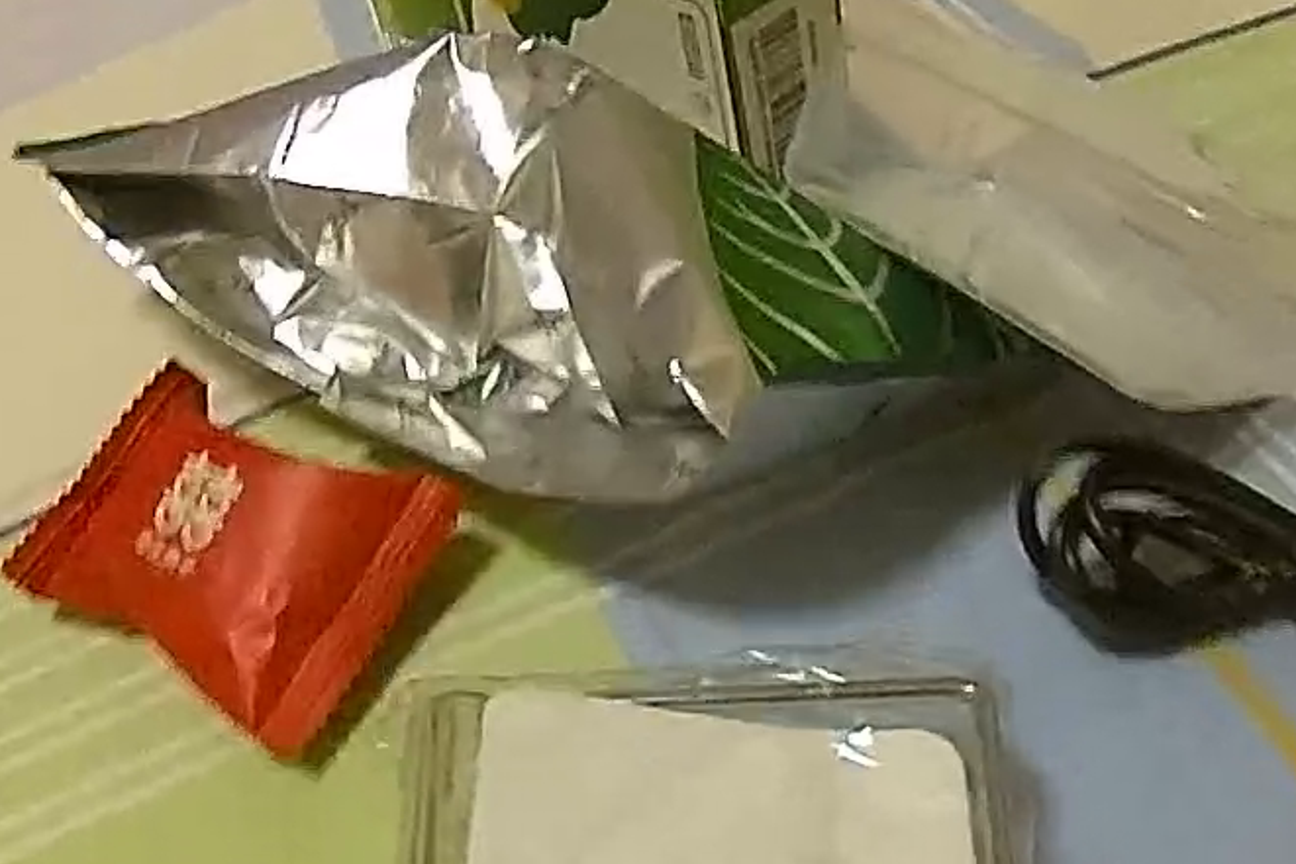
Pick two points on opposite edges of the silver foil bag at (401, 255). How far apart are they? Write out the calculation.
Actual size ≈ 6.8 cm
Edge pixels: (312, 394), (539, 41)
Apparent size = √((539 − 312)² + (394 − 41)²) = 420 px
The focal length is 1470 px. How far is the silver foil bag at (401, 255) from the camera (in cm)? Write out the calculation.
Distance from the camera = focal length × actual size ÷ apparent size = 1470 × 6.8 ÷ 420 = 23.8 cm
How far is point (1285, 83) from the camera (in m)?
0.277
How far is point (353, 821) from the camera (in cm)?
19.8
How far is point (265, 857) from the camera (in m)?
0.195
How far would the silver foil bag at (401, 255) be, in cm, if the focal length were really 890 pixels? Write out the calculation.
Distance from the camera = focal length × actual size ÷ apparent size = 890 × 6.8 ÷ 420 = 14.4 cm
